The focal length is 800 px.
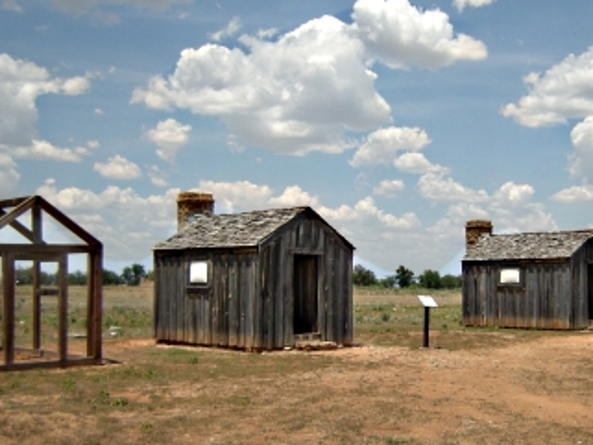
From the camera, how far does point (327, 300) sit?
73.3 feet

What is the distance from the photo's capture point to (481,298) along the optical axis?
32.5 meters

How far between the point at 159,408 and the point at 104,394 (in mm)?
1443

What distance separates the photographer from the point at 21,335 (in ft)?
86.9

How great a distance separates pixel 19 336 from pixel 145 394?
43.0 feet

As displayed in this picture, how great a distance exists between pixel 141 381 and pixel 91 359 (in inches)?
114

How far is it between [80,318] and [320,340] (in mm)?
15798

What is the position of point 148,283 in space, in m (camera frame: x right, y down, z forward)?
(-13.45, 5.67, 74.70)

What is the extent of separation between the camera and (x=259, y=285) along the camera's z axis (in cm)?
2080

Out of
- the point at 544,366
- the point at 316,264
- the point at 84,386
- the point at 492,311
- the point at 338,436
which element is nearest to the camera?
the point at 338,436

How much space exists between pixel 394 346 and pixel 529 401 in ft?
32.8

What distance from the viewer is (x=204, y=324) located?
22401mm

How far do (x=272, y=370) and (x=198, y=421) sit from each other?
593cm

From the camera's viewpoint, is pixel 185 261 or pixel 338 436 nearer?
pixel 338 436

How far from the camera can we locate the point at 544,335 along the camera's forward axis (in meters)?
28.0

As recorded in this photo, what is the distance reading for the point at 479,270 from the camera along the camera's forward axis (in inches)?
1282

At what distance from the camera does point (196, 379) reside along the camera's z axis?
1591cm

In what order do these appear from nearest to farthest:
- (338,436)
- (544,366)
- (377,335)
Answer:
1. (338,436)
2. (544,366)
3. (377,335)

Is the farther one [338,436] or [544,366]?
[544,366]

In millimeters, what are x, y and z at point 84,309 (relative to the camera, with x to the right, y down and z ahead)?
(-10547, 4389, 40896)

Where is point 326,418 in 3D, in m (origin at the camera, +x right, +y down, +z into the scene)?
(0.44, 2.90, 11.70)

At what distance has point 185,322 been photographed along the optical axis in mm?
23067

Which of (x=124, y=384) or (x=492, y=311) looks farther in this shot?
(x=492, y=311)
